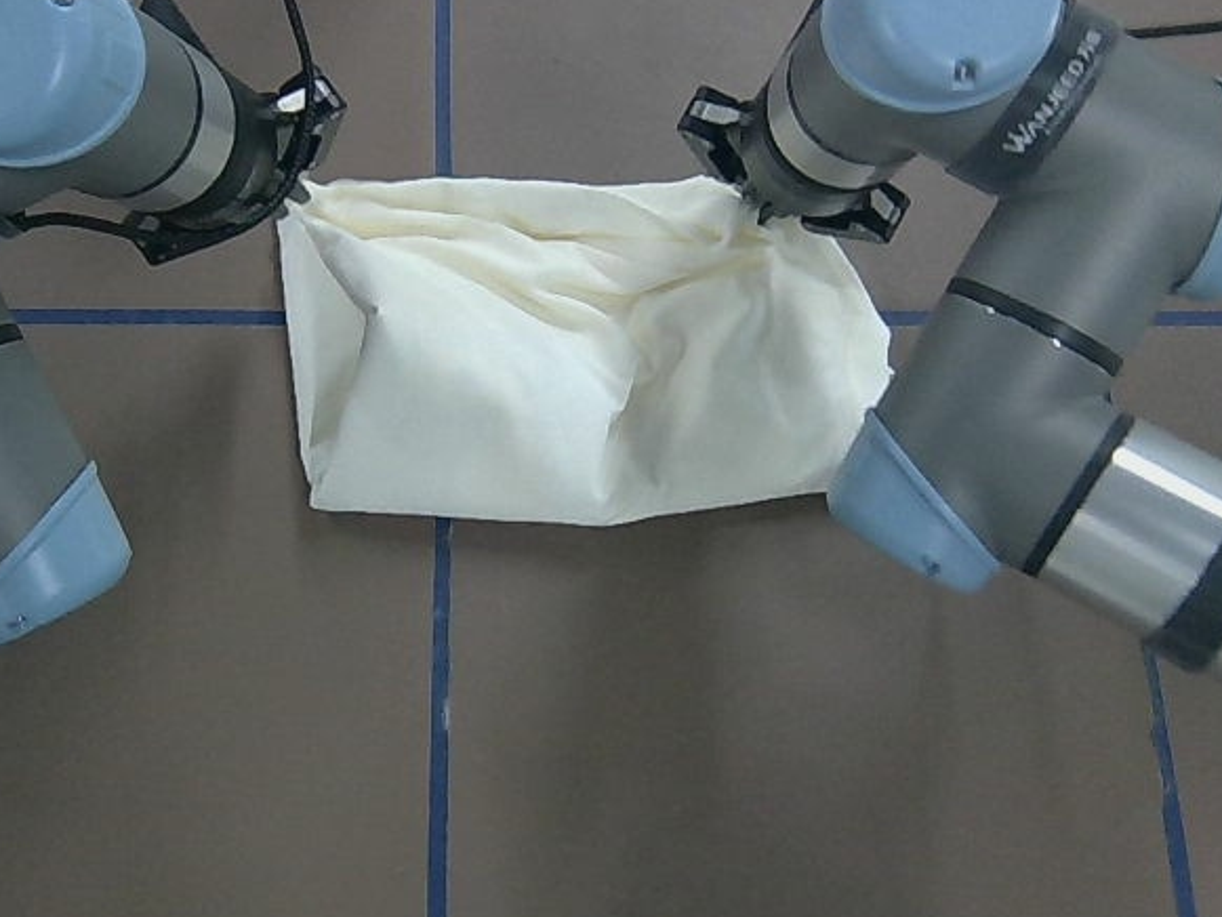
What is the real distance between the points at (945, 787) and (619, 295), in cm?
33.1
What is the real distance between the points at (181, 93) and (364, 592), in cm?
34.5
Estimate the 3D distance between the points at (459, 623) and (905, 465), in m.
0.32
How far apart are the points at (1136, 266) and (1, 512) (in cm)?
43.3
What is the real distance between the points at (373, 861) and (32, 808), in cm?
18.6
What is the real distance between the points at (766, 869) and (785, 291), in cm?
33.1
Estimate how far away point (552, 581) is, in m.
0.84
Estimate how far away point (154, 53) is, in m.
0.54
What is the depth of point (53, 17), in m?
0.48
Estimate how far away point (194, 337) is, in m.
0.89
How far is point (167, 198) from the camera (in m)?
0.61
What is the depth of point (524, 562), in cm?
84.8
